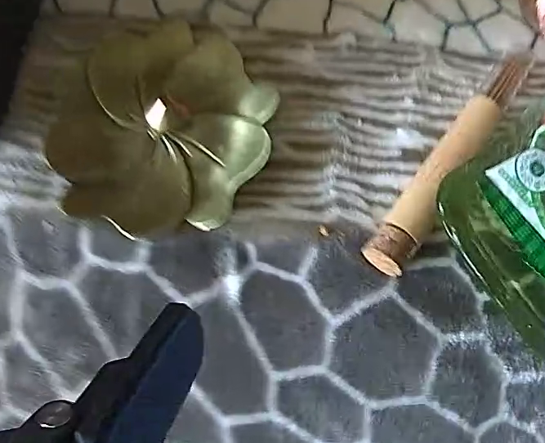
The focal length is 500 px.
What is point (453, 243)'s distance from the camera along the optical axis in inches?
6.74

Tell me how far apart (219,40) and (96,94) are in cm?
5.1

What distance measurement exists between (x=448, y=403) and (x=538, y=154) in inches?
3.71

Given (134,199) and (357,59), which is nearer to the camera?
(134,199)

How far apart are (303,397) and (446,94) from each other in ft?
0.431

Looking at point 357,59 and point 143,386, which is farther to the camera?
point 357,59

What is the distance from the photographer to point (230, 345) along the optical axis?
0.154m

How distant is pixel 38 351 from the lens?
146 millimetres

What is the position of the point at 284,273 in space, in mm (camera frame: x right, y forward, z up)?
(4, 163, -17)

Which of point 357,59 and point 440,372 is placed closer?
point 440,372

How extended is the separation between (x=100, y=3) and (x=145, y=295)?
0.398ft

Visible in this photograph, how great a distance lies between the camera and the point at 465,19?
210 millimetres

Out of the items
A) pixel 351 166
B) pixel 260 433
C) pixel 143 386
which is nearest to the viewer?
pixel 143 386

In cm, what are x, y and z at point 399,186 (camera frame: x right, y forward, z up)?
(4.6, 17.8, 1.2)

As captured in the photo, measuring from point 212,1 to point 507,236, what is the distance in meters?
0.148

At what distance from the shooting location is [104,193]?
0.163 meters

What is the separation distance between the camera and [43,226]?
158mm

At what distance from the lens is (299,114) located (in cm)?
18.3

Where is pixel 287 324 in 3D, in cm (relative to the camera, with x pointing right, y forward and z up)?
(0.4, 15.8, -3.3)

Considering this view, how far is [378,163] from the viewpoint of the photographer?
18.0cm

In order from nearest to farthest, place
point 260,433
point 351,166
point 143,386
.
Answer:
point 143,386 → point 260,433 → point 351,166

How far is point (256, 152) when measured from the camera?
16.8 centimetres

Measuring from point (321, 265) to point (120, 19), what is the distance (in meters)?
0.126
